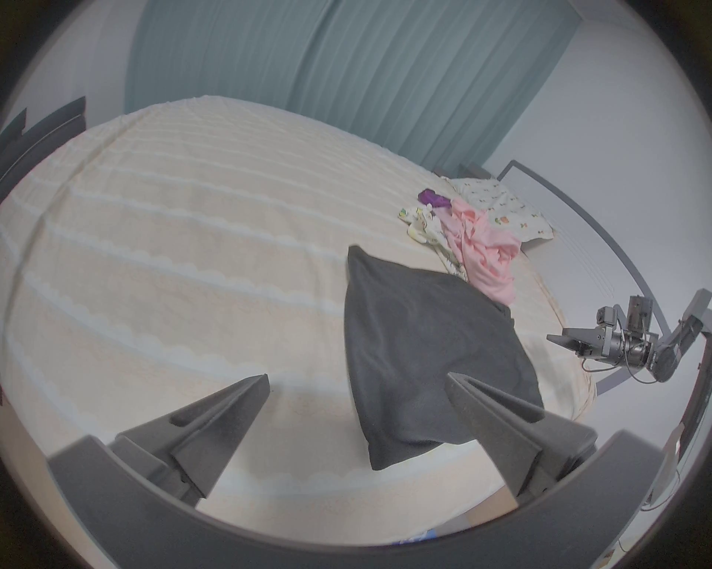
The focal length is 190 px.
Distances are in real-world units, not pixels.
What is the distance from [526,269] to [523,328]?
0.625 meters

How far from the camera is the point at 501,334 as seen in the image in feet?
0.848

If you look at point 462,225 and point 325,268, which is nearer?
point 325,268

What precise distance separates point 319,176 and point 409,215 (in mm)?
212

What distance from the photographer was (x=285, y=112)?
2.515ft

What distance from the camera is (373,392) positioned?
5.59 inches

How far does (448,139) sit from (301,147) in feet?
4.706

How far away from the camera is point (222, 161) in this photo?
270 millimetres

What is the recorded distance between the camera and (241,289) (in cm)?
16.3

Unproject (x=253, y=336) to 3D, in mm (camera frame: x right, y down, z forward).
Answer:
(-84, 43, 143)

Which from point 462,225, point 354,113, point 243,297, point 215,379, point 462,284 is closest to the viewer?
point 215,379

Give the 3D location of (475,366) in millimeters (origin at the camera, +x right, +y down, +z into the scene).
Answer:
(144, 98, 196)

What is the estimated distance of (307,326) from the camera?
171mm

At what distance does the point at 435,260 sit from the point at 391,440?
1.018ft

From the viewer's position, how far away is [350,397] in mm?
145

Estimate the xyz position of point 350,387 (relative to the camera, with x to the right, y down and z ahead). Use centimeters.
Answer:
(-0.4, 8.7, 15.1)

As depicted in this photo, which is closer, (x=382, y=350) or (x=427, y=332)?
(x=382, y=350)

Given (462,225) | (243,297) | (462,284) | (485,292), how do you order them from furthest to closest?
(462,225)
(485,292)
(462,284)
(243,297)

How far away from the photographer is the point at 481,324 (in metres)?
0.244

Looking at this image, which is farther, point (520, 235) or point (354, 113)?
point (354, 113)

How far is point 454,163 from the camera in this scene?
4.641 feet

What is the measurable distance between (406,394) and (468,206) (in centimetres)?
42.9

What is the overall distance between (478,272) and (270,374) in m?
0.354
